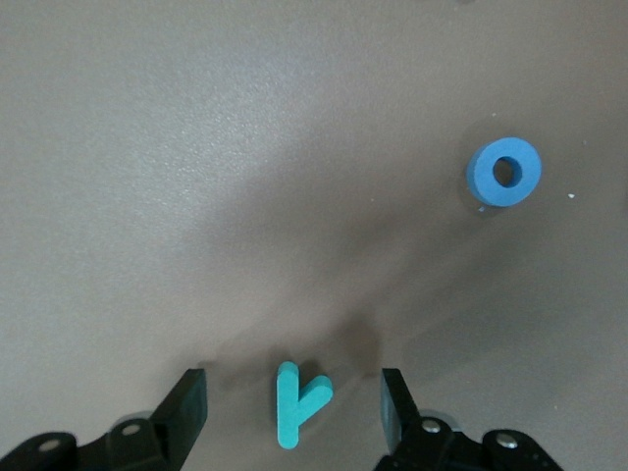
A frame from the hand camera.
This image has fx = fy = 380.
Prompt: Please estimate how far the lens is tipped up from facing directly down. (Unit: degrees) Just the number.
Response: 8

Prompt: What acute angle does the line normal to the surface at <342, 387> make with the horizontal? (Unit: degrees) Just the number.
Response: 90

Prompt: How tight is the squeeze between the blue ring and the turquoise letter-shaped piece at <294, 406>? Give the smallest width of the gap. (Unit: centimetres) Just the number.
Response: 9.1

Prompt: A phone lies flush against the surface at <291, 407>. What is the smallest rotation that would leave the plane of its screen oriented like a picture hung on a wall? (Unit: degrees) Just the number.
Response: 87

